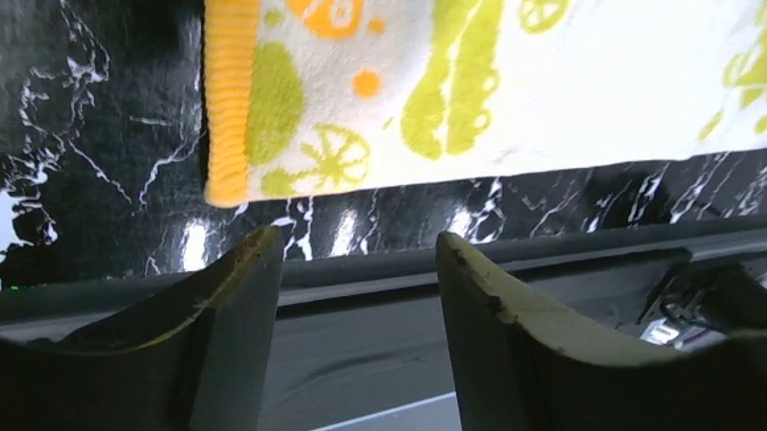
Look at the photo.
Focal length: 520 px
The axial distance from the jaws to the towel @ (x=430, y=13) is 11.2 centimeters.
The lateral move that lines the hand up with the towel is 2.9 centimeters right.
